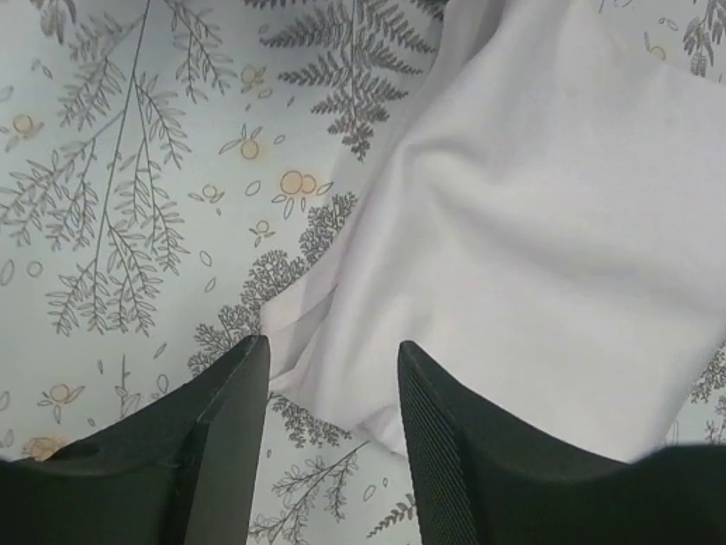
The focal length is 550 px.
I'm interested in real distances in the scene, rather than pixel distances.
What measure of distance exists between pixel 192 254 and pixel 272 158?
57 millimetres

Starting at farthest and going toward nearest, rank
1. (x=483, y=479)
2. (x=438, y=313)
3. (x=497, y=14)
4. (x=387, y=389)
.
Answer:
(x=497, y=14) → (x=438, y=313) → (x=387, y=389) → (x=483, y=479)

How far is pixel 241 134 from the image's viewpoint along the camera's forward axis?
0.820ft

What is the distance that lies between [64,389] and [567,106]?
260 mm

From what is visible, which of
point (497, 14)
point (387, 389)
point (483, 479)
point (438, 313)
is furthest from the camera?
point (497, 14)

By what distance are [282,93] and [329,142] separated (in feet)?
0.102

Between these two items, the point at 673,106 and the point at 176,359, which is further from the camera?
the point at 673,106

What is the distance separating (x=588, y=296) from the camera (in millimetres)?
255

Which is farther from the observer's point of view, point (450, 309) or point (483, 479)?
point (450, 309)

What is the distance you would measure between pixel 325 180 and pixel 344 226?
0.075 feet

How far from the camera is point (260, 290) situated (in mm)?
253

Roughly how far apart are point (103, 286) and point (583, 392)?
0.221m

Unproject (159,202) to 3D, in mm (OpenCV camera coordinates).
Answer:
(-91, -31, 242)

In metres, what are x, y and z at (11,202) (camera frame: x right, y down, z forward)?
(-0.151, -0.030, 0.228)

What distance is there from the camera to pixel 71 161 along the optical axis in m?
0.233

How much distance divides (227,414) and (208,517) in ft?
0.061

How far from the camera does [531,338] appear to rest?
0.841ft

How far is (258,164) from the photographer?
0.826 ft

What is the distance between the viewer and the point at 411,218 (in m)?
0.234

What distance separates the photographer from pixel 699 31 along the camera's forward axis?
30.5 centimetres

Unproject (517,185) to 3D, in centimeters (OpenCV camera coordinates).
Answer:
(6.7, -3.8, 24.6)

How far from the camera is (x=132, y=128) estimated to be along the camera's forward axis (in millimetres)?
239
